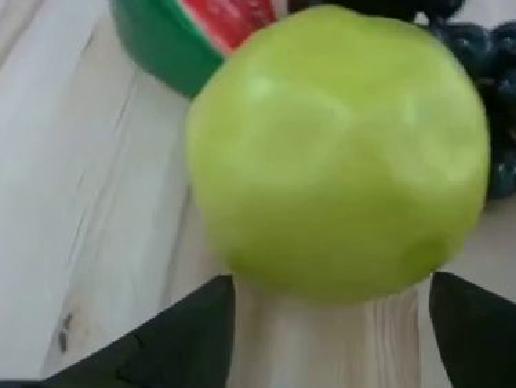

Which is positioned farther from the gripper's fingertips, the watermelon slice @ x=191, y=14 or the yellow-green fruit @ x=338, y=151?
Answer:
watermelon slice
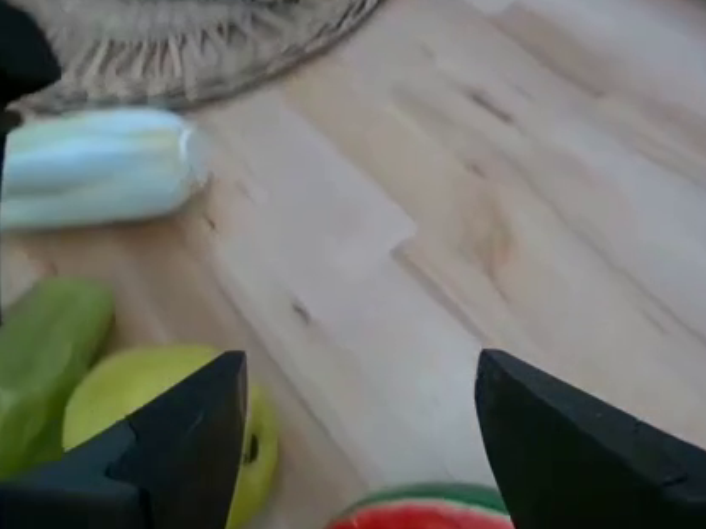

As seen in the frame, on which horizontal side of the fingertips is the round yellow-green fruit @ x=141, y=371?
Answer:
left
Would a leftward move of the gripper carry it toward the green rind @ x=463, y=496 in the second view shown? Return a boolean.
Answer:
false
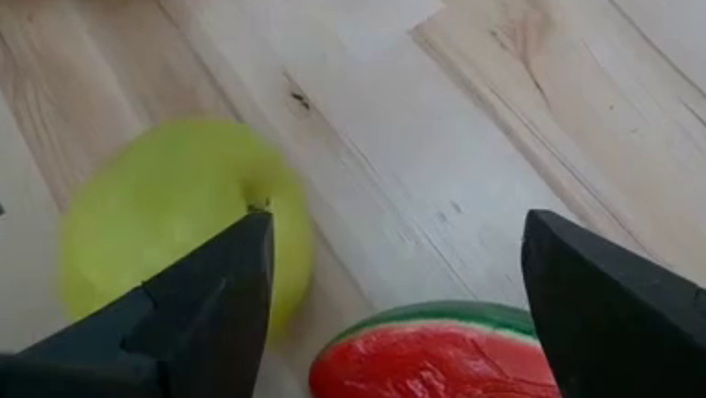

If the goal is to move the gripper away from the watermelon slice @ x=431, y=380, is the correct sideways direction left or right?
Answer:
left
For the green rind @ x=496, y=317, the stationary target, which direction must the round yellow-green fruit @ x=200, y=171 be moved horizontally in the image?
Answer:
right
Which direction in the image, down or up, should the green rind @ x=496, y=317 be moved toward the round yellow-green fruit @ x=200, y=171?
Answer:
up
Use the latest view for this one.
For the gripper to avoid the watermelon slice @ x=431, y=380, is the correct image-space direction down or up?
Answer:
up
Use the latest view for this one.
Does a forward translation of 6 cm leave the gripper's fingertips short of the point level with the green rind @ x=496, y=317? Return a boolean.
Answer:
false
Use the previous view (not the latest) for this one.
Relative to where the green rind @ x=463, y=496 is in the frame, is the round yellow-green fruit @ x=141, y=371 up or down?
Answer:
up
